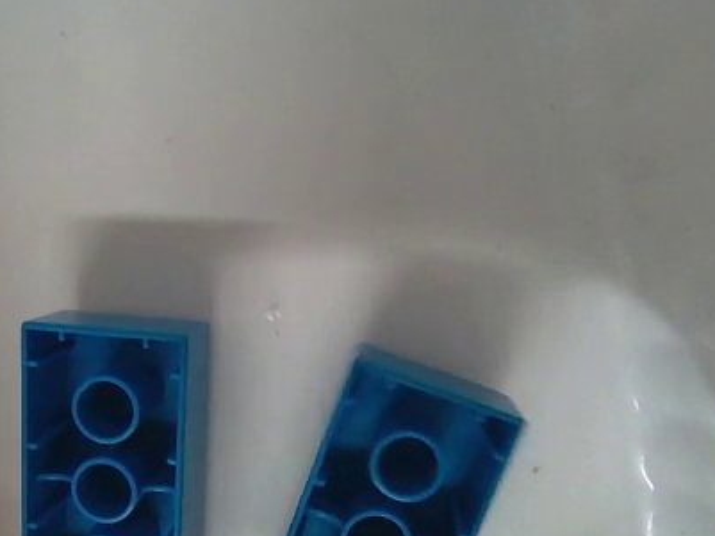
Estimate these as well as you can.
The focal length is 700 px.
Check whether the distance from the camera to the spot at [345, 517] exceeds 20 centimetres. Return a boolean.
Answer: false
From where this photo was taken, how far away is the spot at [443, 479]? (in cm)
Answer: 12.4
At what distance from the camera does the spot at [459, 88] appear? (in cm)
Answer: 14.2
